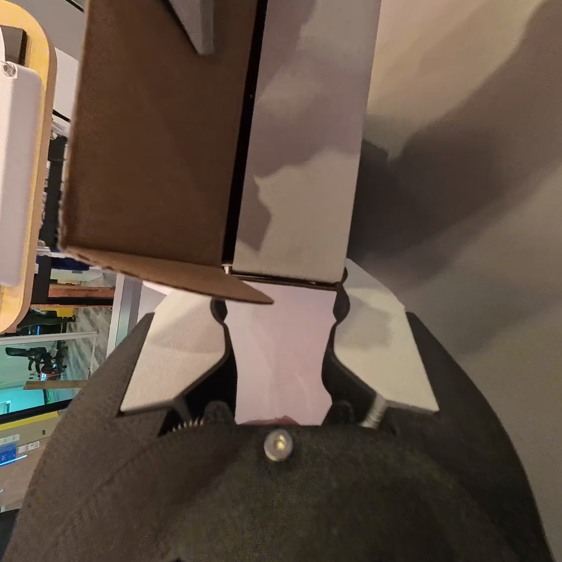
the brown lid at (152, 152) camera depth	6.7 cm
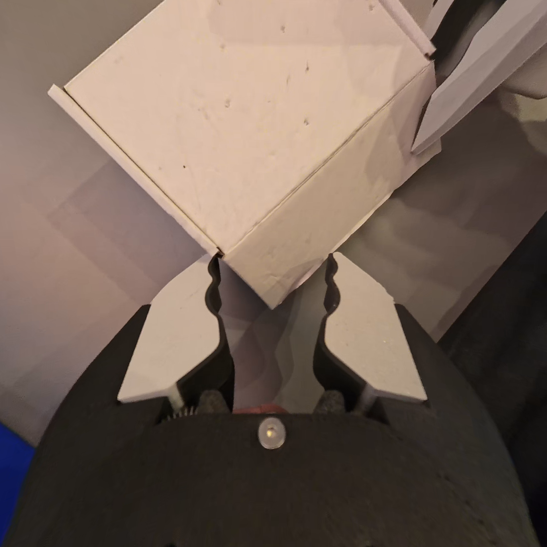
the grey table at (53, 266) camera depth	15.4 cm
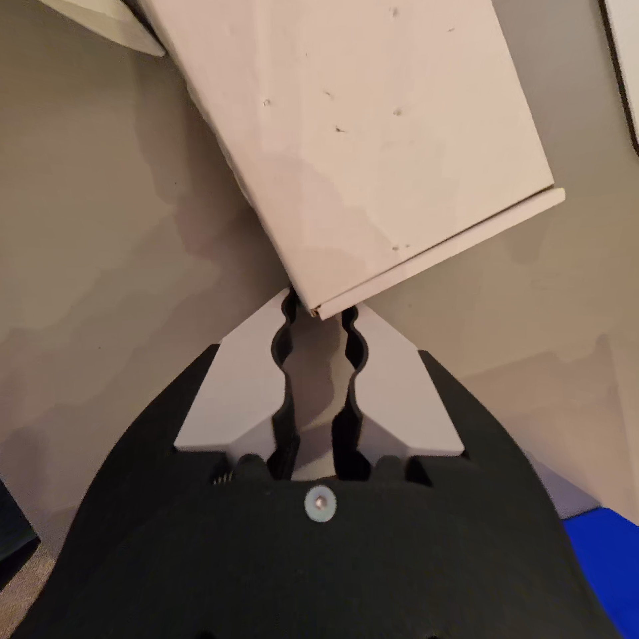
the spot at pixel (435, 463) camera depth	6.0 cm
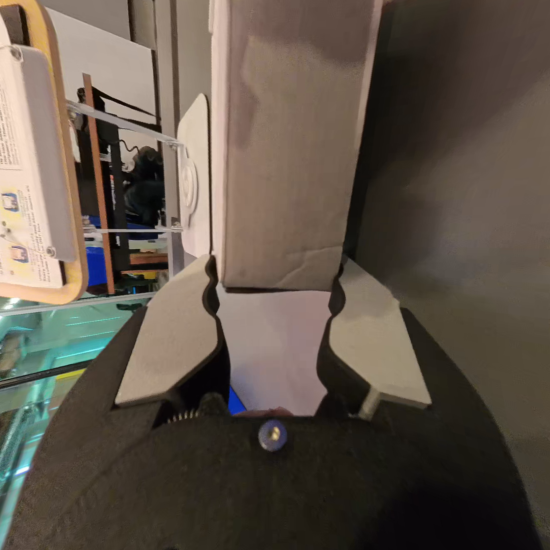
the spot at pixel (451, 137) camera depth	9.3 cm
